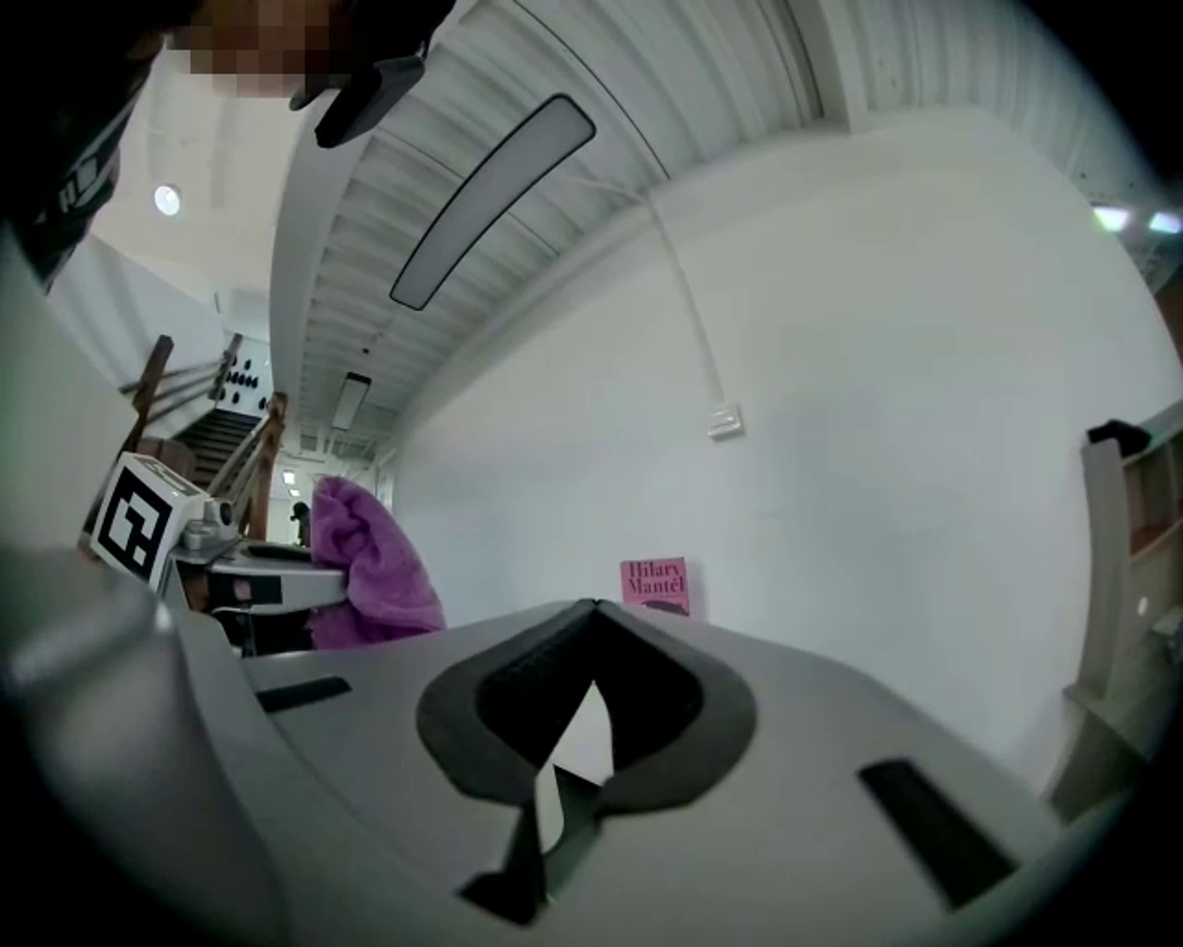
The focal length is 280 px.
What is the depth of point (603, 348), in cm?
101.7
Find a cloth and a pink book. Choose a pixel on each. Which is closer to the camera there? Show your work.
Cloth: pixel (392, 603), depth ~ 17.6 cm
Pink book: pixel (655, 583), depth ~ 63.5 cm
Compare the depths: 17.6 < 63.5
Closer to the camera: cloth
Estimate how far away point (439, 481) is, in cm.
175.3
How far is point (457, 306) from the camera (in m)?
1.626
